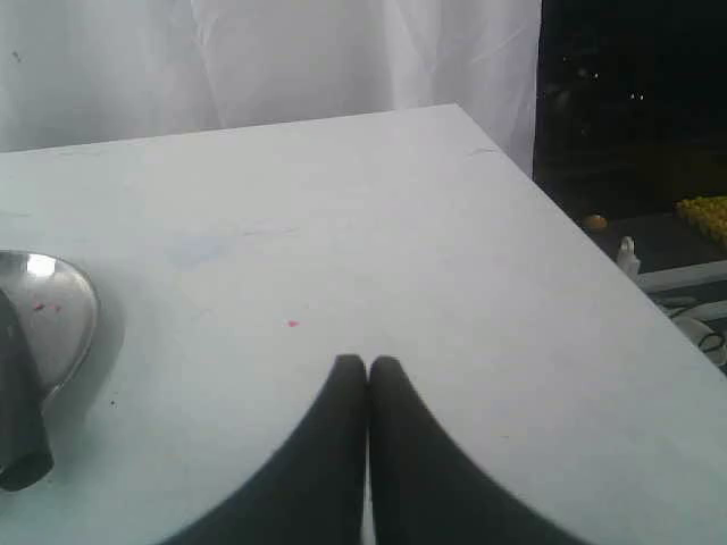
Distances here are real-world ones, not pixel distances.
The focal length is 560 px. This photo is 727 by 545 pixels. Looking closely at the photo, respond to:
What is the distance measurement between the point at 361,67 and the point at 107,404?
556 mm

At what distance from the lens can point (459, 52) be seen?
77.1cm

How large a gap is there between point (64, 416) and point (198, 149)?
398 mm

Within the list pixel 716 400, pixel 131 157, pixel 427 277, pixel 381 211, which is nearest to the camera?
pixel 716 400

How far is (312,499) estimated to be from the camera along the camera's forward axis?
2.56 inches

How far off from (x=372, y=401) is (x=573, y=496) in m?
0.23

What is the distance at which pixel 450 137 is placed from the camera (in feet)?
2.15

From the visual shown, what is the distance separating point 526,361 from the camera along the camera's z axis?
359 mm

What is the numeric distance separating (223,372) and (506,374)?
183 millimetres

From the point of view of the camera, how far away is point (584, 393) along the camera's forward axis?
1.101 ft

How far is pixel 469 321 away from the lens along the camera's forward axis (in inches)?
15.49

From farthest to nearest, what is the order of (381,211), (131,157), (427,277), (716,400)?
(131,157), (381,211), (427,277), (716,400)

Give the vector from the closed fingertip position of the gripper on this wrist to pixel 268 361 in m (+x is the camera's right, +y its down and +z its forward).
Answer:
(-0.064, 0.044, 0.257)

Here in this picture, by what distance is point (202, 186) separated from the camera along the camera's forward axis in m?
0.60

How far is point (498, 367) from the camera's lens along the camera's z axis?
357mm

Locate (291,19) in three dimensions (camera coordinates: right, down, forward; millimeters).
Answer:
(-90, -288, 715)

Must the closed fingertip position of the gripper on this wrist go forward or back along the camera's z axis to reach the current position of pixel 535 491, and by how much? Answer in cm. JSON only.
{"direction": "forward", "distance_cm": 16.6}

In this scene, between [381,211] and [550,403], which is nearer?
[550,403]

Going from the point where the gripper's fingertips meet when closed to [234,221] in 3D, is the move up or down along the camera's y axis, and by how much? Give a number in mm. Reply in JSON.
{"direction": "up", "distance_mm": 57}

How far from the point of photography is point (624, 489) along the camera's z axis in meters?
0.28

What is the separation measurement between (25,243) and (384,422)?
54.1cm

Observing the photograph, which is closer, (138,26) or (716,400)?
(716,400)

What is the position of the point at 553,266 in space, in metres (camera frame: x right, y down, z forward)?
(0.150, 0.015, 0.439)

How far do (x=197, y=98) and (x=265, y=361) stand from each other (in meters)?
0.49

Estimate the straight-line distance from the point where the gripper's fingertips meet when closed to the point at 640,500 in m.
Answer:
0.23

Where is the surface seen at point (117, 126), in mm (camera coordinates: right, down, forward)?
(-324, -159, 749)

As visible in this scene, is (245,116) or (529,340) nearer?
(529,340)
